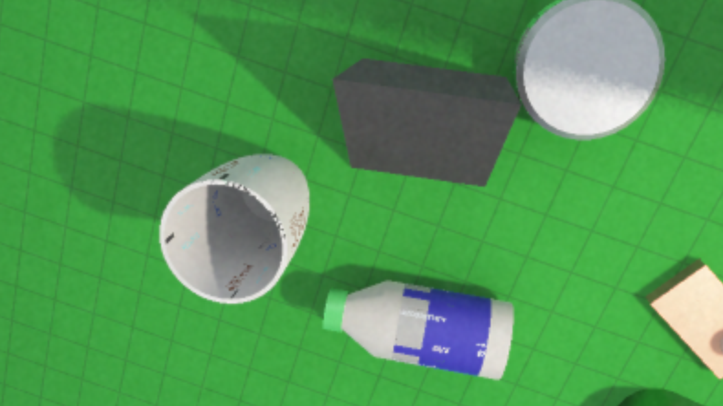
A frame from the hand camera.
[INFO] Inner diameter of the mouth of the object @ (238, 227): 0.070 m
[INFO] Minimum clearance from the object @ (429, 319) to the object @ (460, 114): 0.076 m
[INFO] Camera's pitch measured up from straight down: 19 deg
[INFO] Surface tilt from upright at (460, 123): 33 deg
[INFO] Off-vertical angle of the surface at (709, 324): 90 deg
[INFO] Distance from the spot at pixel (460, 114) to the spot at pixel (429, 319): 0.154 m
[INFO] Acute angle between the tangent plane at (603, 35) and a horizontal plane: 0 deg
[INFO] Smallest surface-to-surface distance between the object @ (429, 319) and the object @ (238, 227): 0.046 m
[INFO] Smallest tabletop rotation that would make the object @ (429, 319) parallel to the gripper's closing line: 8 deg
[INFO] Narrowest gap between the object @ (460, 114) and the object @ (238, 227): 0.033 m
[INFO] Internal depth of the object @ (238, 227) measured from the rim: 0.110 m
